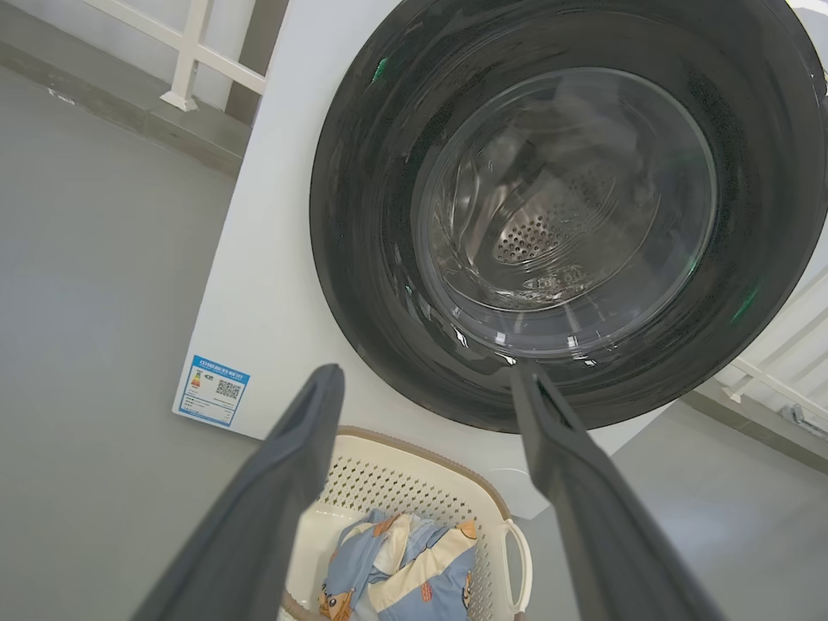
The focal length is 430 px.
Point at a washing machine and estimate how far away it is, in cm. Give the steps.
Pixel: (546, 173)
Endpoints: (253, 133), (791, 290)
Span in pixels = sqrt((791 - 253)**2 + (290 - 133)**2) = 560 px
Actual span ~ 53.2 cm
Distance from the camera = focal length * actual span / span in pixels = 430 * 53.2 / 560 = 40.9 cm
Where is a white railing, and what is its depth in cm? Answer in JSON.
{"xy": [185, 41], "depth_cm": 95.3}
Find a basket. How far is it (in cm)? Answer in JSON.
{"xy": [392, 477], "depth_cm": 56.5}
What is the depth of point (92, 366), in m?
0.549
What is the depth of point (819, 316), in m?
1.487
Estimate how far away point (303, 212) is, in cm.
39.7
